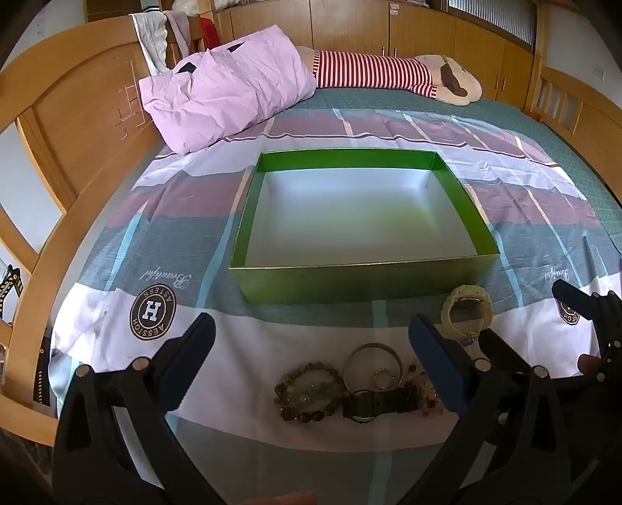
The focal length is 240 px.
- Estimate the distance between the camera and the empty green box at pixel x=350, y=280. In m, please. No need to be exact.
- Approximately 0.22 m
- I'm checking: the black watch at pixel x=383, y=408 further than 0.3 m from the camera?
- No
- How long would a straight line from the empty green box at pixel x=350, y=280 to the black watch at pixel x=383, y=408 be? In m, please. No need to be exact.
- Approximately 0.12 m
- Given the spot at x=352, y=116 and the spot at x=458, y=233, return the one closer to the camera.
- The spot at x=458, y=233
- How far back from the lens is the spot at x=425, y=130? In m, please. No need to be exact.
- Approximately 0.54 m
